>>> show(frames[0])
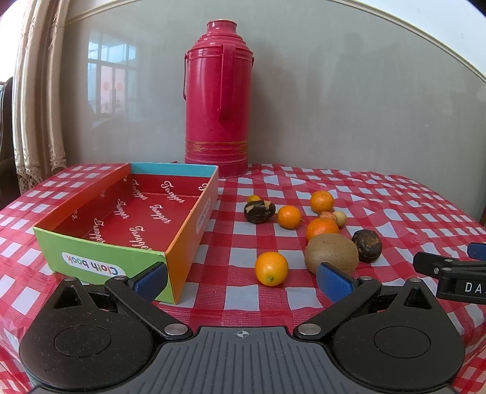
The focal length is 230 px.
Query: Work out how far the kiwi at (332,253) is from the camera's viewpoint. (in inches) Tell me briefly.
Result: About 7.9in from the camera.
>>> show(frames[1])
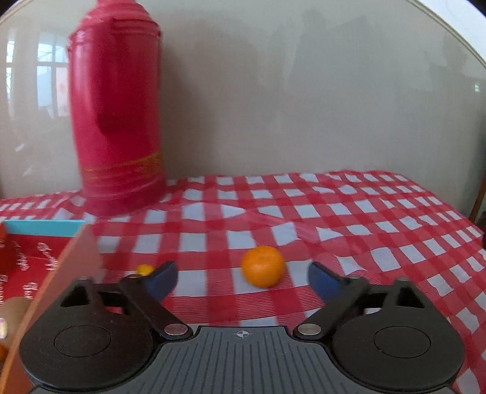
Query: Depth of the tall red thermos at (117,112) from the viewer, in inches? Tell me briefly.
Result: Estimated at 9.3in.
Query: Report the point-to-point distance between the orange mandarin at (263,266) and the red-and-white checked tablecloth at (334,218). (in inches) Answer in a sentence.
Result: The distance is about 6.6in.
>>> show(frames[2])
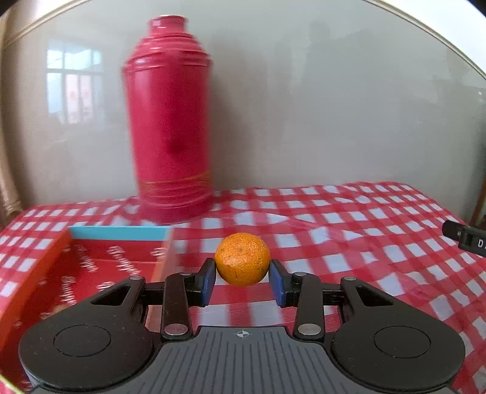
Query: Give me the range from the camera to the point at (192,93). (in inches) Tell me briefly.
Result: 12.1in, roughly.
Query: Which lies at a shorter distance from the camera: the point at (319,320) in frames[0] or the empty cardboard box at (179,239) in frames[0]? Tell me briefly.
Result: The point at (319,320) in frames[0], it seems.
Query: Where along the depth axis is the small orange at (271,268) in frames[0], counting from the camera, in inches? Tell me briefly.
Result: Looks like 7.7in.
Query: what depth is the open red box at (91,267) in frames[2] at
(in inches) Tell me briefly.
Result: Estimated at 10.4in.
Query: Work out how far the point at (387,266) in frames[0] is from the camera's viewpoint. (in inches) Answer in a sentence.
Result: It's roughly 9.1in from the lens.
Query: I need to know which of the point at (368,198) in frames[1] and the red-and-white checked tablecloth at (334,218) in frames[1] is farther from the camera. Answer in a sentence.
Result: My answer is the point at (368,198) in frames[1].
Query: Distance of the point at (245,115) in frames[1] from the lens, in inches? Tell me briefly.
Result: Estimated at 16.2in.
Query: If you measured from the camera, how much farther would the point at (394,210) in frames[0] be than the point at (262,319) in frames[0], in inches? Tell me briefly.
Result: About 7.9in further away.
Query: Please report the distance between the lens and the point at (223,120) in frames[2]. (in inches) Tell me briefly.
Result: Close to 18.1in.
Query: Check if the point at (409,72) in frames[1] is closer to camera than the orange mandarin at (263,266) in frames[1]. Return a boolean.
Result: False
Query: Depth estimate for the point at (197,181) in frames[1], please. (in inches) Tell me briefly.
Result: About 16.1in.
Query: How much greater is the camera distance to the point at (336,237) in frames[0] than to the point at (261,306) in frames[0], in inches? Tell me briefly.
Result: 1.4in farther.
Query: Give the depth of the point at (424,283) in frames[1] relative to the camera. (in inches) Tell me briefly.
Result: About 7.3in.
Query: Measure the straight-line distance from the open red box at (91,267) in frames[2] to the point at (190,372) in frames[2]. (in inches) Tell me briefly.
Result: Best guess: 12.0in.
